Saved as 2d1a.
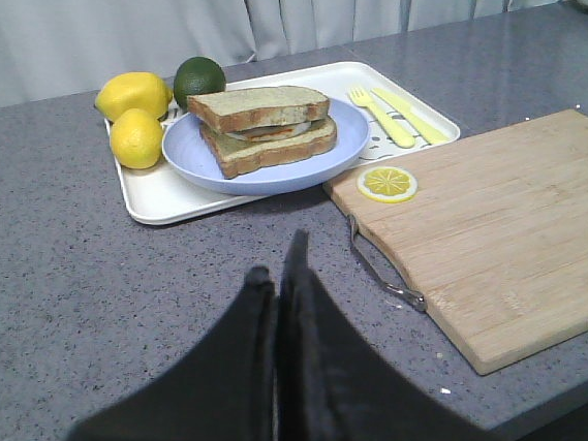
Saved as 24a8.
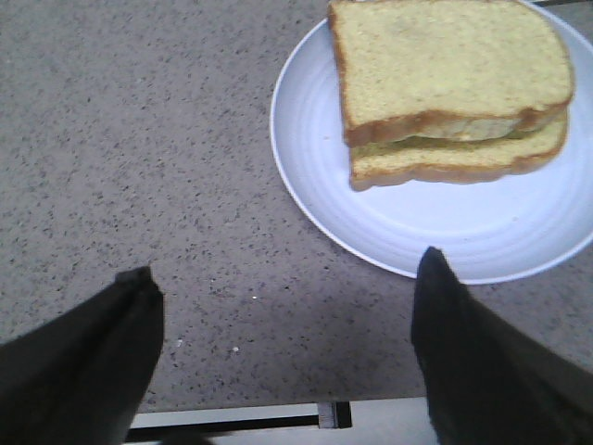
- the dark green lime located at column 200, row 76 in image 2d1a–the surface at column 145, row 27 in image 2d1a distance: 7 in.
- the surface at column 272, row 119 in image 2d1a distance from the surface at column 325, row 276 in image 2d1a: 7 in.
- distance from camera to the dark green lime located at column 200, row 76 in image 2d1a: 24 in.
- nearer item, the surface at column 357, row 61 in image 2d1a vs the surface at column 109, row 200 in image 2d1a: The surface at column 109, row 200 in image 2d1a.
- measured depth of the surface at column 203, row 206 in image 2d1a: 19 in.
